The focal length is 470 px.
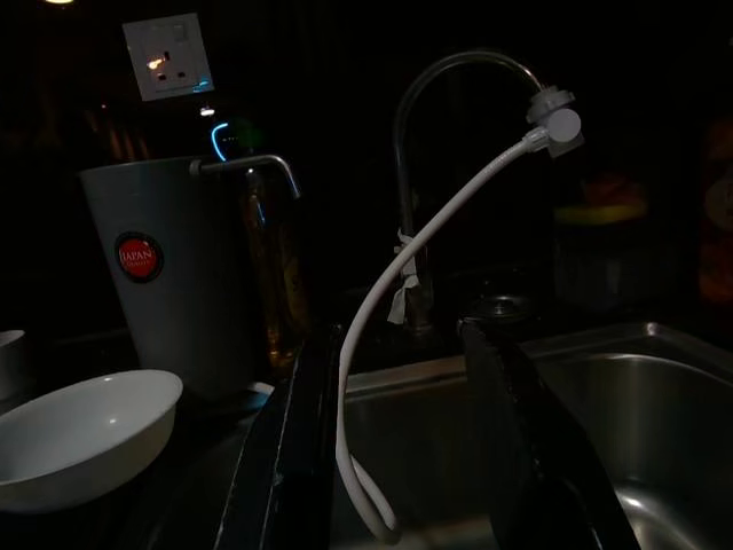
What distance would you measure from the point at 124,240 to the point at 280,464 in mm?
406

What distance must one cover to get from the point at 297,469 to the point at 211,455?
427mm

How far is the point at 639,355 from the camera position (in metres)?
0.48

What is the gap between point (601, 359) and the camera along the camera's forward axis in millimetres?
487

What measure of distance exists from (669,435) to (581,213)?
24.8cm

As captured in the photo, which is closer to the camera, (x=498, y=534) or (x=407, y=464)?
(x=498, y=534)

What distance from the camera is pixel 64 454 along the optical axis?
388 millimetres

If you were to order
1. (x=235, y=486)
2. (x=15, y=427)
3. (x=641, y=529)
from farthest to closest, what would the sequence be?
(x=641, y=529)
(x=15, y=427)
(x=235, y=486)

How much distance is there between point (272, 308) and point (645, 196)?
1.420 feet

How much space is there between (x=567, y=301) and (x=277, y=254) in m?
0.36

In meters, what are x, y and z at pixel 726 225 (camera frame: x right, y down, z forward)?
(0.369, -0.043, 0.473)

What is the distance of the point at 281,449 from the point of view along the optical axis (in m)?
0.07

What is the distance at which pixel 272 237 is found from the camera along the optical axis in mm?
491

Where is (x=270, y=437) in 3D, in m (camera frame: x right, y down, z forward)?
(-0.015, 0.026, 0.070)

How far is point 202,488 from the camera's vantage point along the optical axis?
0.41 meters

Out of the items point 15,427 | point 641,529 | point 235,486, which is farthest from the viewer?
point 641,529

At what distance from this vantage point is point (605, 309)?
0.55 m

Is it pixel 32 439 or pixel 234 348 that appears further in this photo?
pixel 234 348

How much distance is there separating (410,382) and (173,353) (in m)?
0.24

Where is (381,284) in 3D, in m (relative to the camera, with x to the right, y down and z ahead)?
(0.013, 0.016, 0.414)

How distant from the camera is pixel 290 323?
0.52 metres

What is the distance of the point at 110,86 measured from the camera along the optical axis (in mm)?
516
